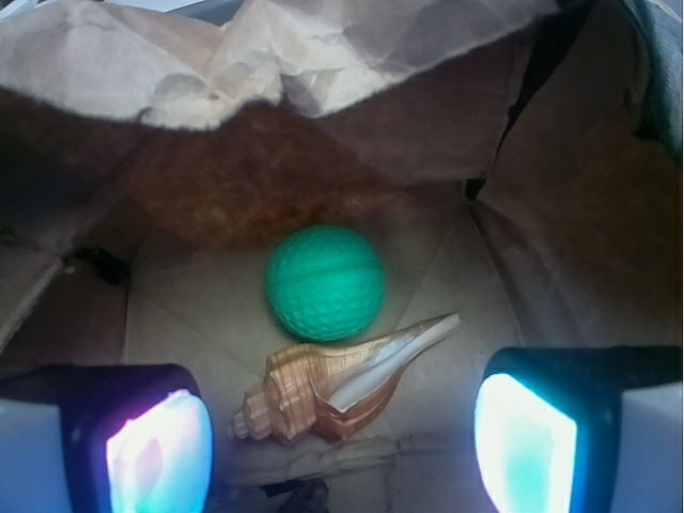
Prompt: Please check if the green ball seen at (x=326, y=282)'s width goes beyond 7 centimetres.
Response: no

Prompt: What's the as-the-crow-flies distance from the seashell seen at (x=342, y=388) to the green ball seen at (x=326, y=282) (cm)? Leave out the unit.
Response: 3.2

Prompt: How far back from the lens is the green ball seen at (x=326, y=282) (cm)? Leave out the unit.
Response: 10.8

